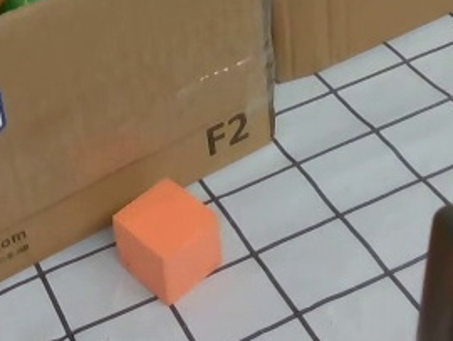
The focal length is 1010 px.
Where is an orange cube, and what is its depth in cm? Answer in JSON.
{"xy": [165, 230], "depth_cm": 47.0}
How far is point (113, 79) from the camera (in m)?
0.466
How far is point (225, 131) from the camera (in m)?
0.526
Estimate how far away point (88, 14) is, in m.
0.440
